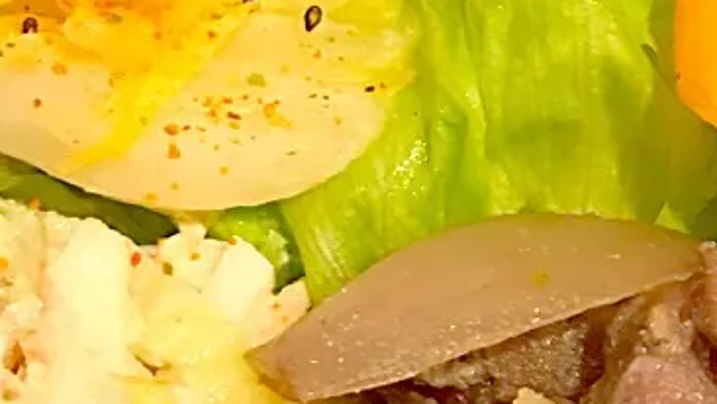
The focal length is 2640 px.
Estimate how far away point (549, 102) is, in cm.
27.1
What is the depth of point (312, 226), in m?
0.266
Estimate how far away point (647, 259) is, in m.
0.254
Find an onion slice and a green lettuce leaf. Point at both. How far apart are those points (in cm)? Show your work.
Onion slice: pixel (467, 299), depth ≈ 25.1 cm
Green lettuce leaf: pixel (529, 87), depth ≈ 27.2 cm
Gap in the image plane ≈ 2.1 cm
Depth gap = 27.2 − 25.1 = 2.1 cm
Distance = √(gap in the image plane² + depth gap²) = √(2.1² + 2.1²) = 3.0 cm
